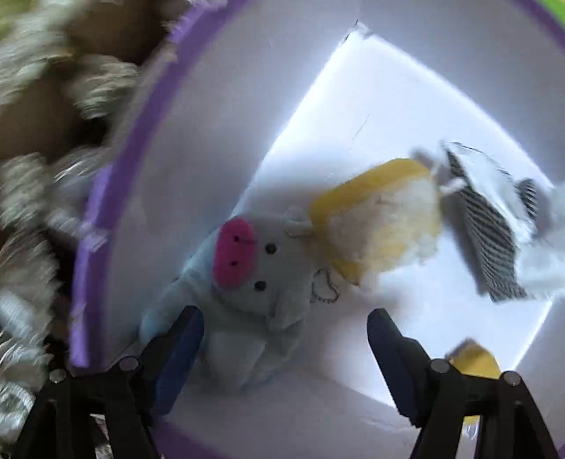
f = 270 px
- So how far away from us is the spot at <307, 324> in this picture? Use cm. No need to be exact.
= 16
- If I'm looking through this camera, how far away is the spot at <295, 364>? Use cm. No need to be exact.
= 16
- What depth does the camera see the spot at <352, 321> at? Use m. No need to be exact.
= 0.15
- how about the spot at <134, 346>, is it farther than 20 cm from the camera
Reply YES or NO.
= NO
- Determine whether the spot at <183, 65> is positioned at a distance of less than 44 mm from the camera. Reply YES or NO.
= NO
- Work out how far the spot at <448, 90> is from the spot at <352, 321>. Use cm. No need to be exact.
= 17
